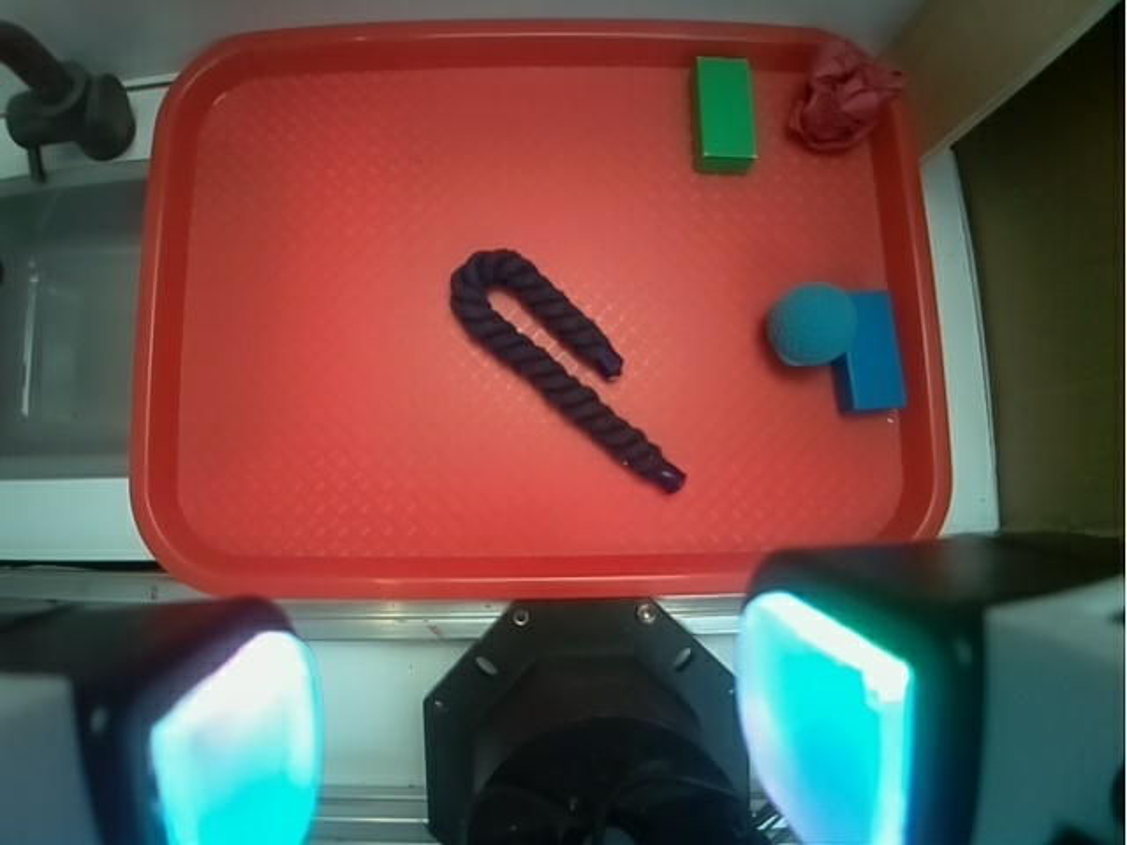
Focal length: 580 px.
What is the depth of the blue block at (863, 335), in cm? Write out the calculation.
Physical size ≈ 6.2 cm
Endpoints: (857, 290), (874, 410)
Size in the image = sqrt((874 - 857)^2 + (410 - 290)^2) = 121 px
Distance = focal length * physical size / size in the image = 580 * 6.2 / 121 = 29.7 cm
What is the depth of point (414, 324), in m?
0.300
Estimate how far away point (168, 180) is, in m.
0.293
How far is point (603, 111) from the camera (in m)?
0.314
